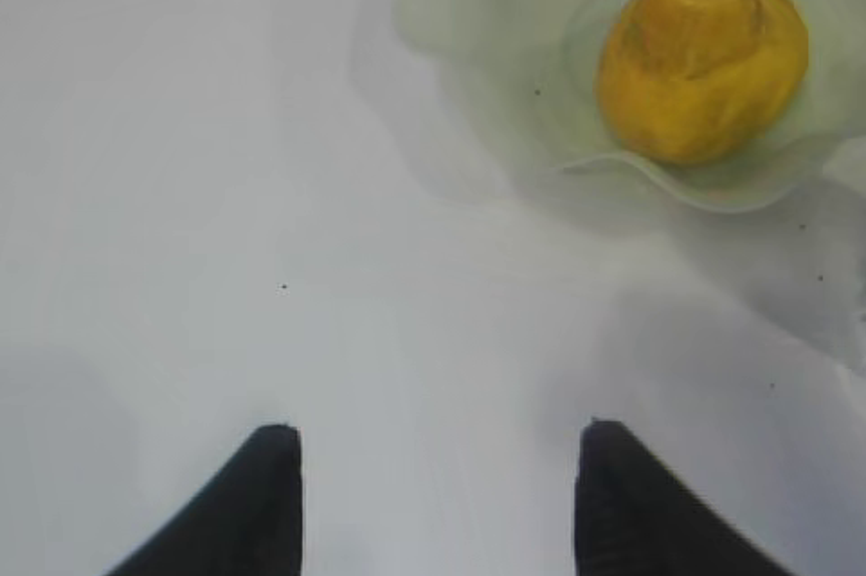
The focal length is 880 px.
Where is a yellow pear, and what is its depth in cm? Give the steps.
Pixel: (704, 53)
Edge pixels: (626, 5), (773, 120)
Size in pixels = sqrt((773 - 626)^2 + (120 - 5)^2) = 187 px
Real size ≈ 6.7 cm
Distance from the camera = focal length * real size / size in pixels = 880 * 6.7 / 187 = 31.5 cm
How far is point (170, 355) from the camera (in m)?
0.340
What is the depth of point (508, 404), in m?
0.310
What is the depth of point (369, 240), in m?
0.352
